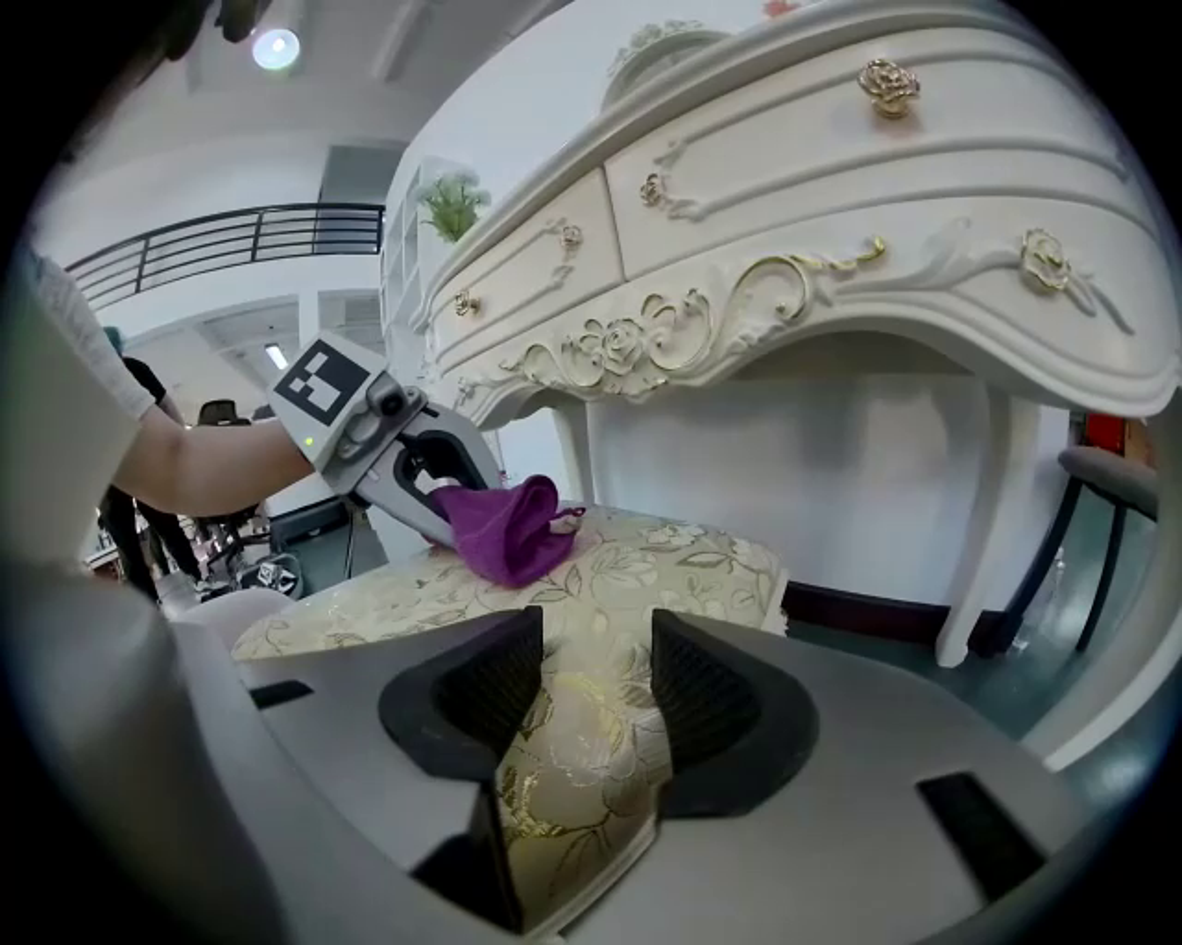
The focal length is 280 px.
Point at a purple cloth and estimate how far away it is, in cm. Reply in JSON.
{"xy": [506, 543], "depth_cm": 14.7}
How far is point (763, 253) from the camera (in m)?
0.116
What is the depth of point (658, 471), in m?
0.688
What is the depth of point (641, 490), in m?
0.739
